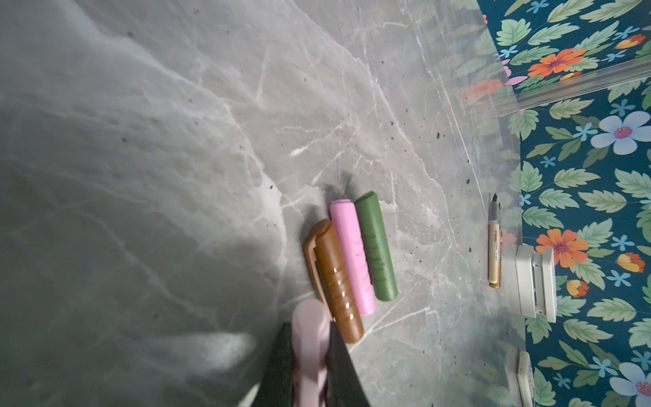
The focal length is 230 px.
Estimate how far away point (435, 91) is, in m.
0.220
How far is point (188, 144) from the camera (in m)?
0.076
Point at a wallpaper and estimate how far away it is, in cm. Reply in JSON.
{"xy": [570, 166], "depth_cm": 56.2}
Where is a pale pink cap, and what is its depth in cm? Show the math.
Pixel: (342, 208)
Endpoints: (339, 200), (371, 313)
Size in the image = sqrt((371 - 339)^2 + (313 - 200)^2) = 117 px
Actual size ≈ 5.9 cm
Depth = focal length * actual size / size in the image = 230 * 5.9 / 117 = 11.6 cm
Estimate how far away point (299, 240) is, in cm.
10.5
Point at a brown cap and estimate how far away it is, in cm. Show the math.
Pixel: (322, 249)
Endpoints: (315, 225), (348, 343)
Size in the image = sqrt((348 - 315)^2 + (343 - 225)^2) = 123 px
Actual size ≈ 5.7 cm
Depth = focal length * actual size / size in the image = 230 * 5.7 / 123 = 10.7 cm
